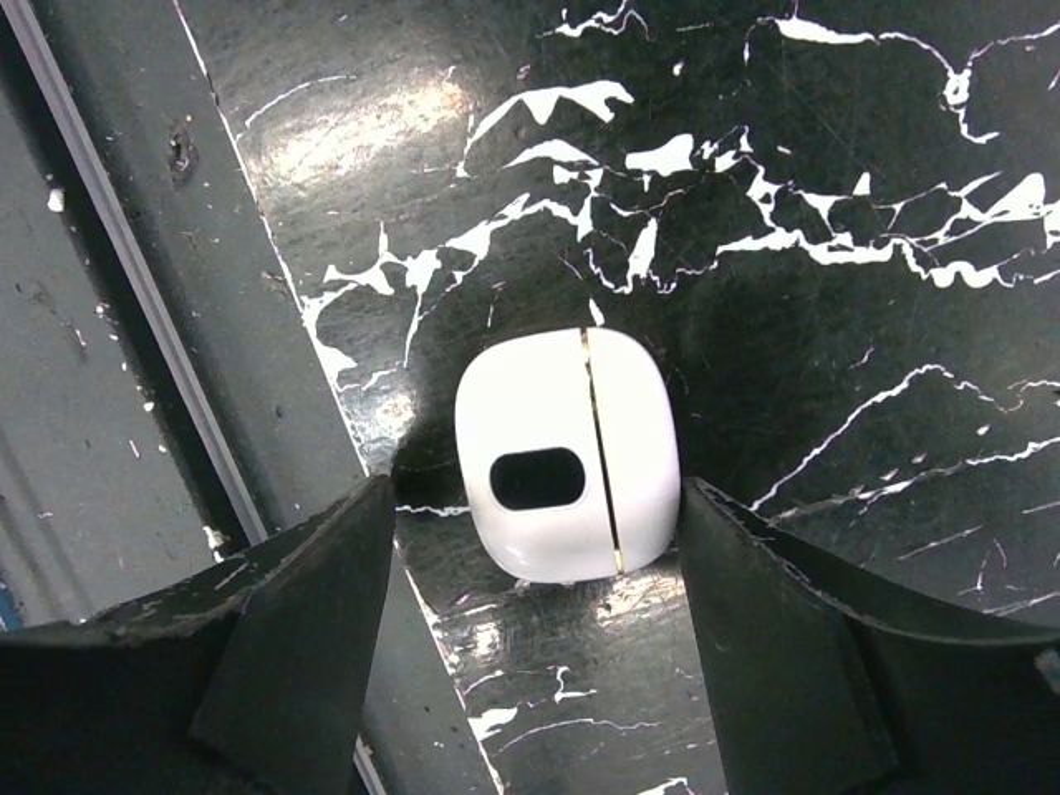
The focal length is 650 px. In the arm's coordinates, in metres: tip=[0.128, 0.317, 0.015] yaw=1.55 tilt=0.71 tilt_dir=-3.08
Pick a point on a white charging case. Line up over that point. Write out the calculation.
White charging case: at (567, 451)
Spot straight below the gripper: (528, 488)
Offset right in the picture ~ 0.009 m
Offset up in the picture ~ 0.013 m
Picture right, in the arm's axes = (cos(yaw), sin(yaw)) = (cos(1.55), sin(1.55)) = (0.021, 1.000)
Picture up, in the arm's axes = (-sin(yaw), cos(yaw)) = (-1.000, 0.021)
Move = offset right * picture right + offset up * picture up = 0.009 * (0.021, 1.000) + 0.013 * (-1.000, 0.021) = (-0.013, 0.009) m
Target = tip + move = (0.128, 0.317) + (-0.013, 0.009) = (0.115, 0.326) m
Distance to move = sqrt((-0.013)**2 + 0.009**2) = 0.016 m
Lined up before moving (within 0.02 m)? 0.016 < 0.02, so yes
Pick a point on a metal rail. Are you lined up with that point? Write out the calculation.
Metal rail: at (138, 282)
Spot straight below the gripper: (528, 488)
Offset right in the picture ~ -0.092 m
Offset up in the picture ~ 0.048 m
Picture right, in the arm's axes = (cos(yaw), sin(yaw)) = (cos(1.55), sin(1.55)) = (0.021, 1.000)
Picture up, in the arm's axes = (-sin(yaw), cos(yaw)) = (-1.000, 0.021)
Move = offset right * picture right + offset up * picture up = -0.092 * (0.021, 1.000) + 0.048 * (-1.000, 0.021) = (-0.050, -0.091) m
Target = tip + move = (0.128, 0.317) + (-0.050, -0.091) = (0.078, 0.226) m
Distance to move = sqrt((-0.050)**2 + (-0.091)**2) = 0.104 m
Lined up (within 0.02 m)? 0.104 >= 0.02, so no
